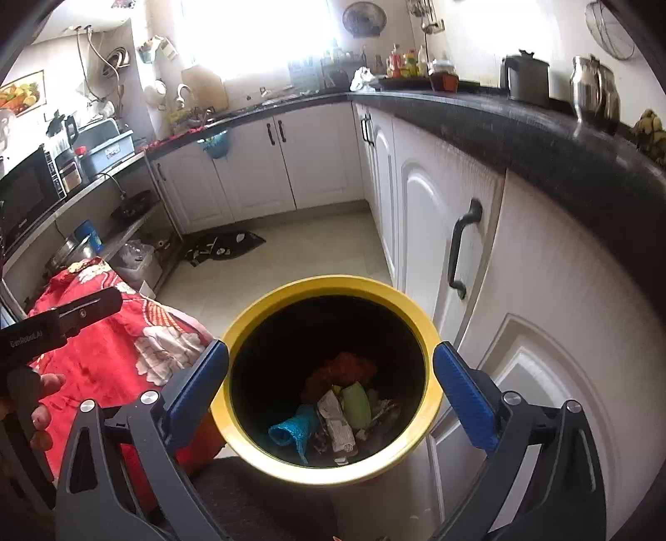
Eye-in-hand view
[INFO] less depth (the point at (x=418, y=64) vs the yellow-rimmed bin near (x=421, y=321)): The yellow-rimmed bin near (x=421, y=321).
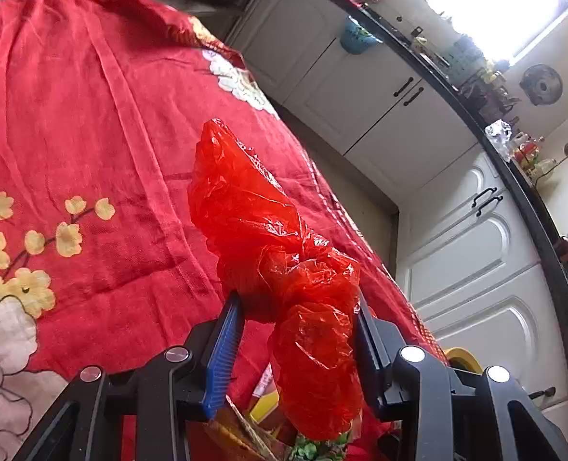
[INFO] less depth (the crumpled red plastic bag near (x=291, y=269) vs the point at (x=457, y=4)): The crumpled red plastic bag near (x=291, y=269).
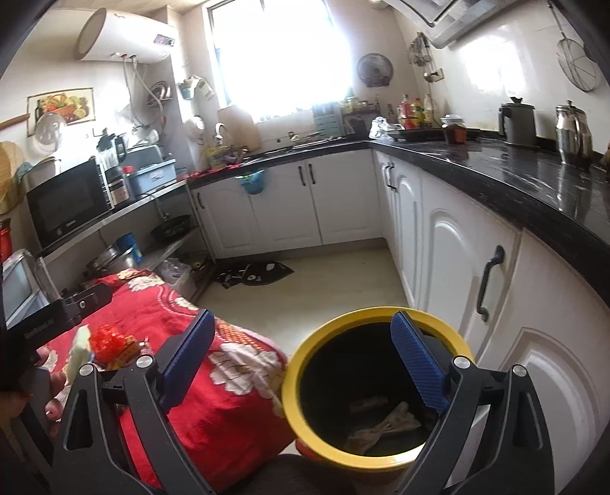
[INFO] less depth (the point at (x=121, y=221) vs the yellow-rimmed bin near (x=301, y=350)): The yellow-rimmed bin near (x=301, y=350).
